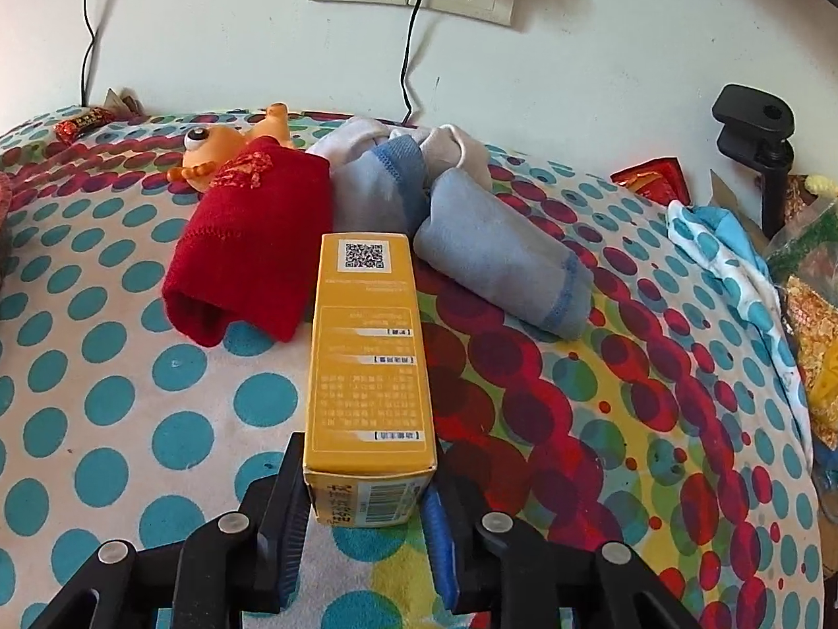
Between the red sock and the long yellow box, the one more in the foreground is the long yellow box.
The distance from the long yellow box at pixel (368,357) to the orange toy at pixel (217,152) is 17.2 cm.
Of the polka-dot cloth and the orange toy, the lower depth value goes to the polka-dot cloth.
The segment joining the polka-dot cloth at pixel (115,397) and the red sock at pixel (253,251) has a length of 8.3 cm.
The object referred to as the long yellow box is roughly 9.5 cm long.
